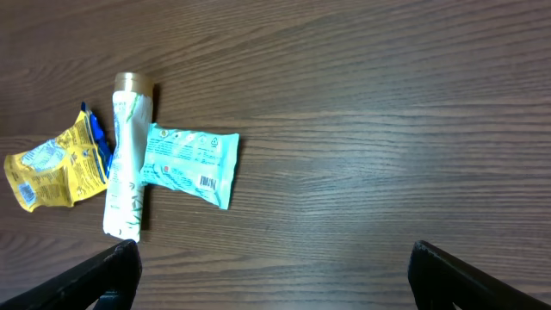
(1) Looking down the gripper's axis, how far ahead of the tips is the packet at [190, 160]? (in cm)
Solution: 22.6
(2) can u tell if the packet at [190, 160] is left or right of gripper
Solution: left
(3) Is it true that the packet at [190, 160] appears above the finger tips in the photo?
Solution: yes
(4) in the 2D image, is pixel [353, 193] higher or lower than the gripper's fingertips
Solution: higher
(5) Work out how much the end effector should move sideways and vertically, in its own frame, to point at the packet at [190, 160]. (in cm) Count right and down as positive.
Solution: (-9.9, 7.4)
